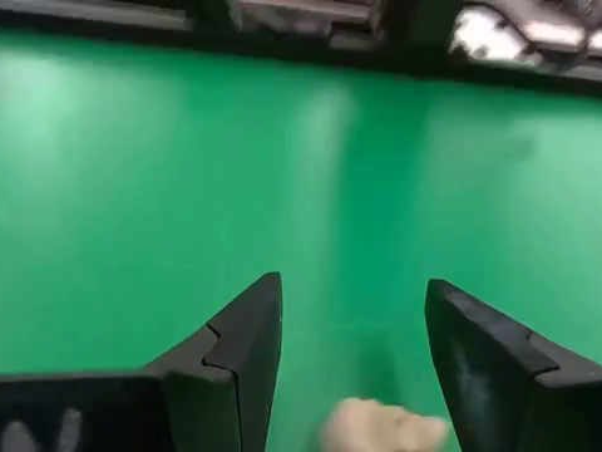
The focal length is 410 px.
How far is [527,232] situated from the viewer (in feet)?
0.59

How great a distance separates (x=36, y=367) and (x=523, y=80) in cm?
32.1

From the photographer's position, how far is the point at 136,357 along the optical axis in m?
0.12

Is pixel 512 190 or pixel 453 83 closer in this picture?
pixel 512 190

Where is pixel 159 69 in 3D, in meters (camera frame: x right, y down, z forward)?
(-0.084, -0.093, 0.244)

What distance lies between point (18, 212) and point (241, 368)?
13.7cm

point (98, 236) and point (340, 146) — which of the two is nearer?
point (98, 236)

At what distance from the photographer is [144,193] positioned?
0.562ft

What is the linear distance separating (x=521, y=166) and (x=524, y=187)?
19 millimetres

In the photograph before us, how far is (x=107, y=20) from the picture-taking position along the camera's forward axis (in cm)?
25.7

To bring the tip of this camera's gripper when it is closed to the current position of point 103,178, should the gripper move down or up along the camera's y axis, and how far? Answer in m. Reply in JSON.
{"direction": "up", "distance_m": 0.039}

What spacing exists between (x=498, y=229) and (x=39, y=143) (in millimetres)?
211

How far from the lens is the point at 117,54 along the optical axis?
9.85 inches

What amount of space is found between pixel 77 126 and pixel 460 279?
188 millimetres

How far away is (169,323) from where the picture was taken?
0.13 m

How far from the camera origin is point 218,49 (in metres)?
0.27

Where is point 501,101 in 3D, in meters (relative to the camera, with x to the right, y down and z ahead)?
(0.134, -0.084, 0.266)

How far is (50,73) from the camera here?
0.23m

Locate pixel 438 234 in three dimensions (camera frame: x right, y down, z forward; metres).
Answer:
(0.060, 0.004, 0.173)

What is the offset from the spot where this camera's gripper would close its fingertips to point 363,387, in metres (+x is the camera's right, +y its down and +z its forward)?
(0.005, 0.031, 0.015)

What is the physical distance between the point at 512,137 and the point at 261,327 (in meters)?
0.22

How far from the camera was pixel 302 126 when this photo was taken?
0.22m

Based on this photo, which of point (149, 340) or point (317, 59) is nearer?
point (149, 340)

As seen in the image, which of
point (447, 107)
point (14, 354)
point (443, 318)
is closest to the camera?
point (443, 318)

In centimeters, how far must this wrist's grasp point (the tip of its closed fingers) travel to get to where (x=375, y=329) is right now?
3.6

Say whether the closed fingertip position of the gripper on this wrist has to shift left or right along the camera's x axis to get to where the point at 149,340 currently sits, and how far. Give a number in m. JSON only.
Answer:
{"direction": "left", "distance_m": 0.061}

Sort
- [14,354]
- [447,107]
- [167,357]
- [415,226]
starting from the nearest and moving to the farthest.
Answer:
[167,357]
[14,354]
[415,226]
[447,107]
